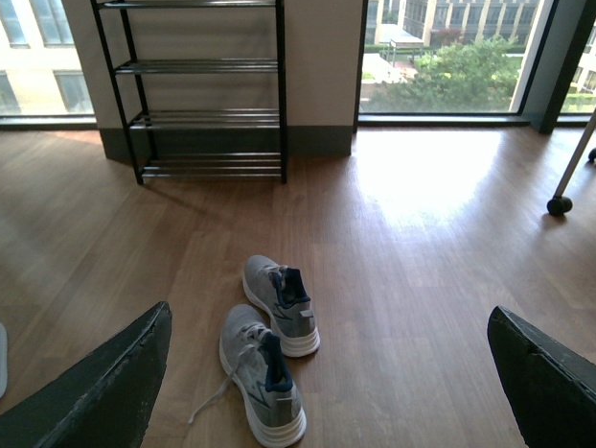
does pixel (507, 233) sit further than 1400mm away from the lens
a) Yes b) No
b
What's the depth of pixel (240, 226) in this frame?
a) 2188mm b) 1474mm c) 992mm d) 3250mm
c
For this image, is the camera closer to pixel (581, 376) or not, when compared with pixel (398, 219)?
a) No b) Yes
b
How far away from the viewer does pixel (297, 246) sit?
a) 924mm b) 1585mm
a
